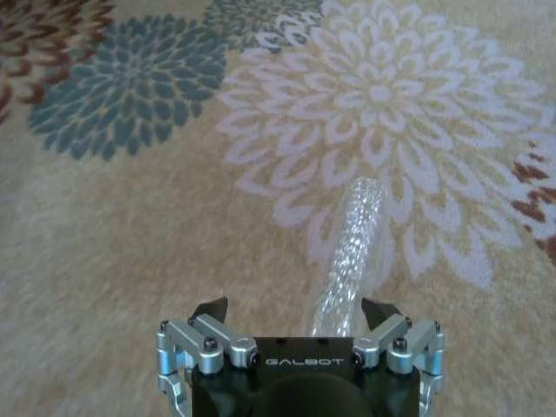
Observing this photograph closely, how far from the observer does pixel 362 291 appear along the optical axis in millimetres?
318

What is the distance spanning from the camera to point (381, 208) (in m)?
0.36

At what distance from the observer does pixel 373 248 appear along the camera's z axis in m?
0.33
